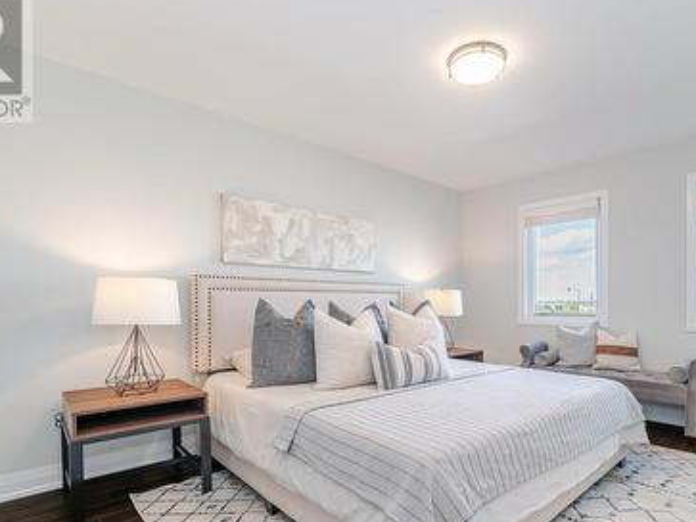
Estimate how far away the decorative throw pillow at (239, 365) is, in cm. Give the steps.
Edge pixels: (248, 347), (248, 380)
Actual size ~ 22.9 cm
Size in the image = 380 - 347 = 33 px
Focal length ~ 420 px
Depth = focal length * actual size / size in the image = 420 * 22.9 / 33 = 291.5 cm
